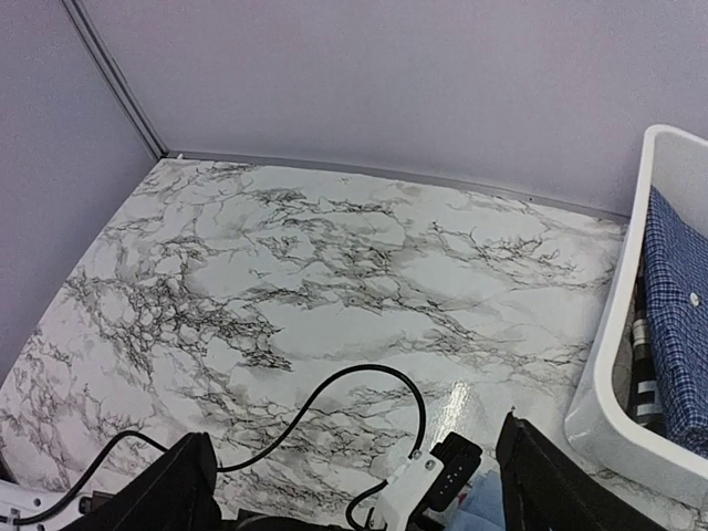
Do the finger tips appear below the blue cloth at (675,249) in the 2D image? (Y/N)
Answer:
Y
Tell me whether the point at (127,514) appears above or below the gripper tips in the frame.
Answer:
below
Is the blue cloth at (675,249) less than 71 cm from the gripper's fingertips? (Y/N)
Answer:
Y
